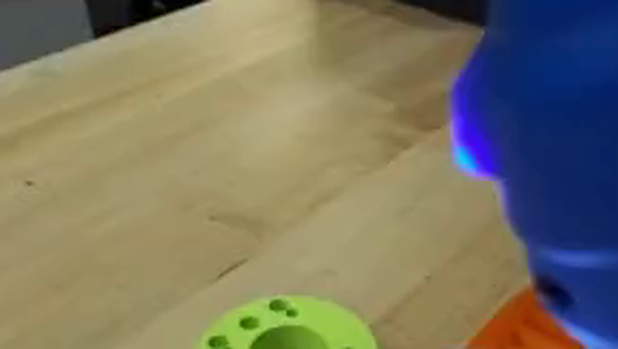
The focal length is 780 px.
- How far off is pixel column 24, row 22 from pixel column 59, row 194?
[a] 118.0 centimeters
[b] 207.5 centimeters
- a
- How far off is pixel column 11, row 326 from pixel column 433, row 199?
[a] 26.5 centimeters
[b] 16.8 centimeters
- a
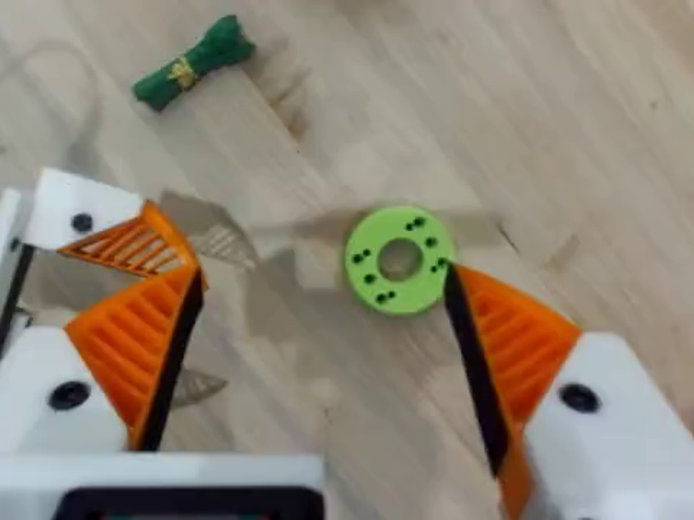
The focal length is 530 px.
- How far off is pixel column 178, row 470 from pixel column 466, row 51?
[a] 10.6 centimeters
[b] 21.0 centimeters
[c] 41.5 centimeters
[d] 5.4 centimeters
- c
- How far off is pixel column 313, row 140 from pixel column 331, row 436?
[a] 25.4 centimeters
[b] 51.8 centimeters
[c] 6.1 centimeters
[d] 12.5 centimeters
- a
